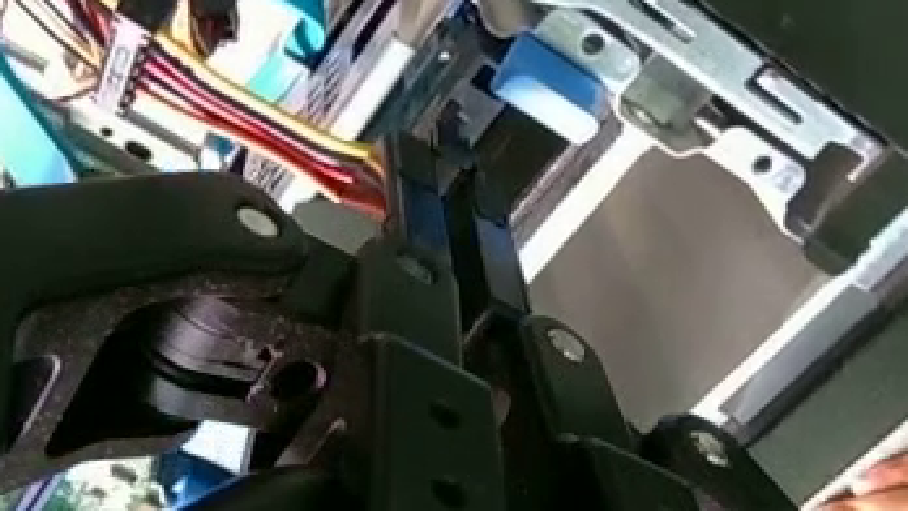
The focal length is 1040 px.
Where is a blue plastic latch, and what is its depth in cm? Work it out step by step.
Location: (541, 84)
Edge pixels: (505, 60), (600, 120)
Span in the image = sqrt((600 - 505)^2 + (120 - 60)^2) = 112 px
Real span: about 1.7 cm
Distance from the camera = focal length * real span / span in the image = 1040 * 1.7 / 112 = 15.8 cm
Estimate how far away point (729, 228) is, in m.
0.233
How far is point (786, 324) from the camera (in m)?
0.173
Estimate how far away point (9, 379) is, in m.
0.076
